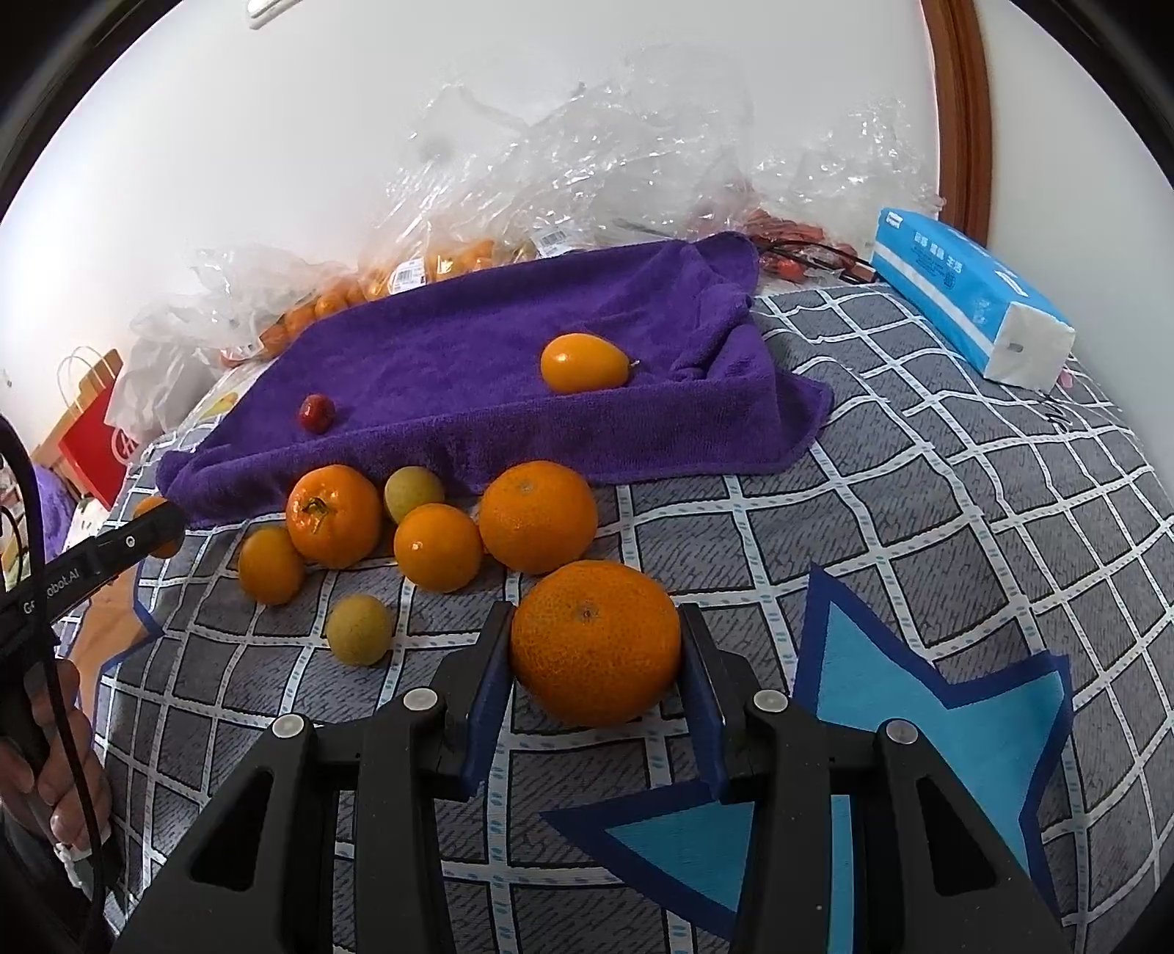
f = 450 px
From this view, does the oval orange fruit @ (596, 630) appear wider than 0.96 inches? yes
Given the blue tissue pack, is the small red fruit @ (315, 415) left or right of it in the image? left
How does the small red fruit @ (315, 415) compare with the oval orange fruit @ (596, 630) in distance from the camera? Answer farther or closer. farther
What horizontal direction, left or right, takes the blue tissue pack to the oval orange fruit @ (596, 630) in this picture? left
